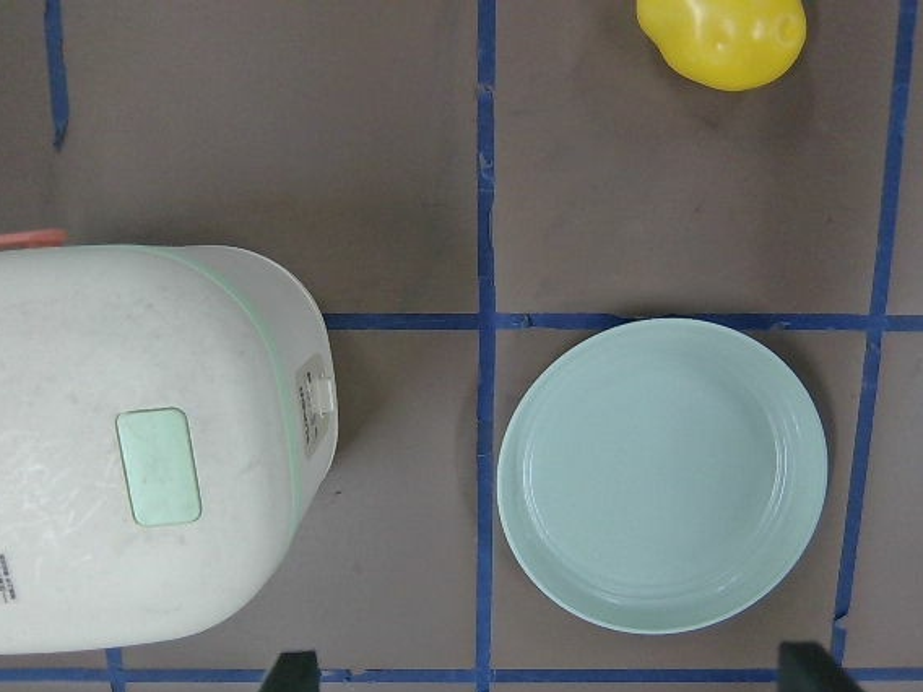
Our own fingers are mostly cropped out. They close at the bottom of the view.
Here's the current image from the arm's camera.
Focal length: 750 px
What planar nudge makes the fingers point straight at the green button at (153, 437)?
left by 0.137m and up by 0.030m
How far does the arm still need to advance before the fingertips are even with the green button at (153, 437)?
0.124m
